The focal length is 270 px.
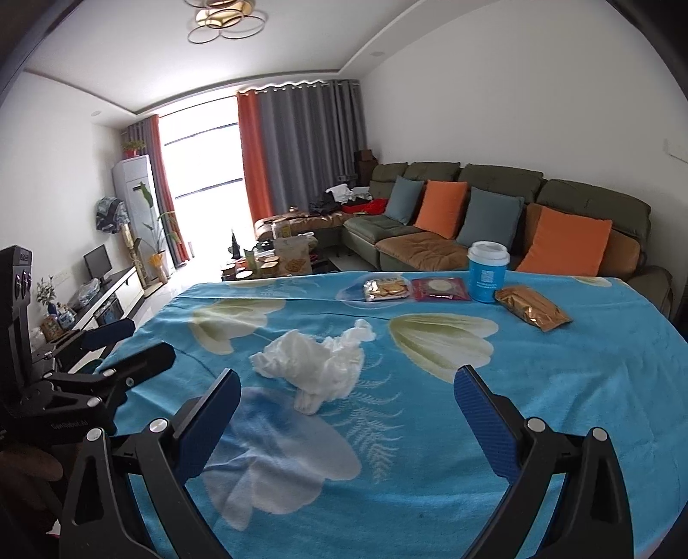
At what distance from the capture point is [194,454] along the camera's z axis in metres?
0.062

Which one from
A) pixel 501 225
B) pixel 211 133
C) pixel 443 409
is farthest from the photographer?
pixel 211 133

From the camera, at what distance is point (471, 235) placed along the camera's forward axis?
1433mm

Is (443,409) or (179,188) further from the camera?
(179,188)

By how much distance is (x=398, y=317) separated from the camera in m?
0.331

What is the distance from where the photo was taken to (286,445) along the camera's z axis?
0.605 ft

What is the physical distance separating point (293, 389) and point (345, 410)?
0.191 ft

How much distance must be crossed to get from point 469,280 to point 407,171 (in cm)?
230.8

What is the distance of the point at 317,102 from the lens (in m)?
2.985

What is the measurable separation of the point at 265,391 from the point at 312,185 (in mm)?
3710

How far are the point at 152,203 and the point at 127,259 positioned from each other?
780mm

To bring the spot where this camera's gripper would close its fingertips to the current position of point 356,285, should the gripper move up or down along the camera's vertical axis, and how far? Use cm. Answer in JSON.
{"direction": "up", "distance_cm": 5.5}

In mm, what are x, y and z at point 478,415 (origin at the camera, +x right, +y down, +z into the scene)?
(49, 44, 82)

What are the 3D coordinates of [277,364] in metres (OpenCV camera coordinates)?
(-0.065, 0.064, 0.239)

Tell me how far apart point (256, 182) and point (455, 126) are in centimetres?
263.9

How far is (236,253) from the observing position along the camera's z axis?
5.290ft

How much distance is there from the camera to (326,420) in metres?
0.206

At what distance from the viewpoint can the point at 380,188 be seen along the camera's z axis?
2.688 m

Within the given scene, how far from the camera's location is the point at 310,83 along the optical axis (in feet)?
9.288

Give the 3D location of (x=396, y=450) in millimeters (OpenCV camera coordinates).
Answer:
(38, 115, 172)

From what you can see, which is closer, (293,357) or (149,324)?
(293,357)

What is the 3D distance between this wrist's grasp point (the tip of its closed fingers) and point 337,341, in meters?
0.124

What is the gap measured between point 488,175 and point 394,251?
0.863 meters

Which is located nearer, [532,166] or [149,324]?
[149,324]

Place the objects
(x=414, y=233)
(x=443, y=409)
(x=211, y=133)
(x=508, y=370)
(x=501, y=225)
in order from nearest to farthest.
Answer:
(x=443, y=409), (x=508, y=370), (x=501, y=225), (x=414, y=233), (x=211, y=133)

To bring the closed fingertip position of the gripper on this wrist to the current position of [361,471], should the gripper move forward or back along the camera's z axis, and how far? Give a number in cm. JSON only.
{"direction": "forward", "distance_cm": 3.1}

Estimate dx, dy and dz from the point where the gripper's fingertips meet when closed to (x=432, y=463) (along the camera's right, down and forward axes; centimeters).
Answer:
(6.2, 8.4, 2.7)
